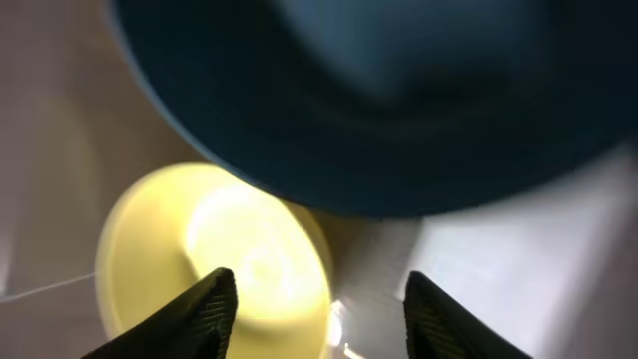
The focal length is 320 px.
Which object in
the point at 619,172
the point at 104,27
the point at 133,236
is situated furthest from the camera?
the point at 104,27

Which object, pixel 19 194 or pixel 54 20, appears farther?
pixel 19 194

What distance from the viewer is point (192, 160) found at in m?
0.20

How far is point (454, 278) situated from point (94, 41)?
0.26 metres

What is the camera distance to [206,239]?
19.3 cm

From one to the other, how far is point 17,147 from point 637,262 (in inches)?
14.76

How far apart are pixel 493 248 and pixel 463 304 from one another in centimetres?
3.3

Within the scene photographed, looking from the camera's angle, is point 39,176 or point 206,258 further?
point 39,176

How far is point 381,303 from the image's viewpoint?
17.3 centimetres

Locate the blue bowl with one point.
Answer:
(379, 100)

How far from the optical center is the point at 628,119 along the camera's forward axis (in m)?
0.08

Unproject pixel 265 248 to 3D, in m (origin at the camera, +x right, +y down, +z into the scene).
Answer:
(-0.029, 0.040, 0.183)

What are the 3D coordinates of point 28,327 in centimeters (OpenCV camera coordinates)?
(-22.4, 11.7, 25.1)

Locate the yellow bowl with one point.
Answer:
(200, 250)

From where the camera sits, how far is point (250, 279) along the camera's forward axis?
0.617 feet

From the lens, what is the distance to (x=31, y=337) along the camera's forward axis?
9.86 inches

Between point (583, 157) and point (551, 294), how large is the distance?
0.331ft

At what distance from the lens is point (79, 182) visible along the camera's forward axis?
0.22 metres

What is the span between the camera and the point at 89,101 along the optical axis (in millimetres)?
211
